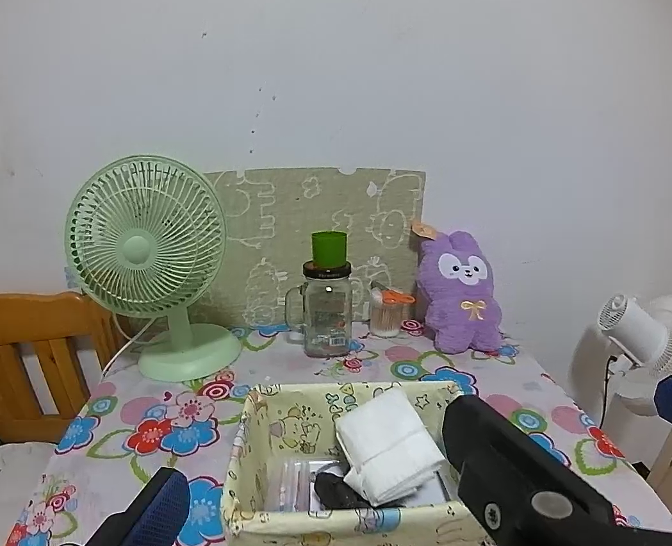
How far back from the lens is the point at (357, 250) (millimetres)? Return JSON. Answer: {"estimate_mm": 711}
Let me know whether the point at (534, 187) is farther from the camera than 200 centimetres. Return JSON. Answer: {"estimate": false}
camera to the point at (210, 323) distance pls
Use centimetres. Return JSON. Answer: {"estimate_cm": 67.5}
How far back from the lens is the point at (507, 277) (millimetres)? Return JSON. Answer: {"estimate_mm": 757}
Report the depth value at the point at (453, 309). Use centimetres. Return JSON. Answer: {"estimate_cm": 61.2}
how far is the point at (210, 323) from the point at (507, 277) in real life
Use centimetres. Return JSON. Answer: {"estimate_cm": 58.6}
